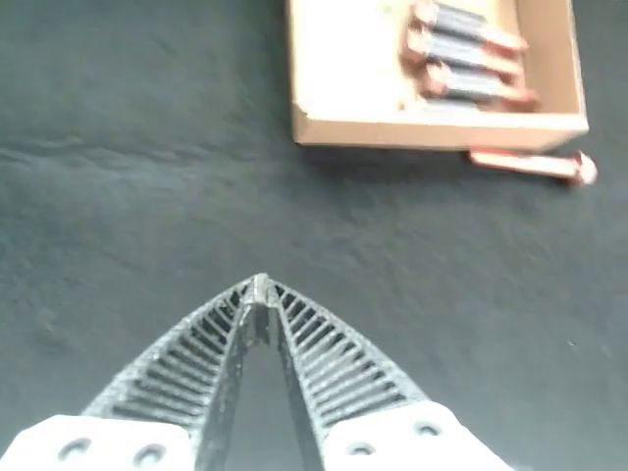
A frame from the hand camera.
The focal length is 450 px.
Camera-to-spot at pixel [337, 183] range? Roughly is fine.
238 millimetres
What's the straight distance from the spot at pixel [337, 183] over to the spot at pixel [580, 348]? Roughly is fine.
163 millimetres
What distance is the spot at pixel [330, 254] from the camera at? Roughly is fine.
231 millimetres
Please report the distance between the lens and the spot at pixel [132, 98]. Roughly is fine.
226 millimetres
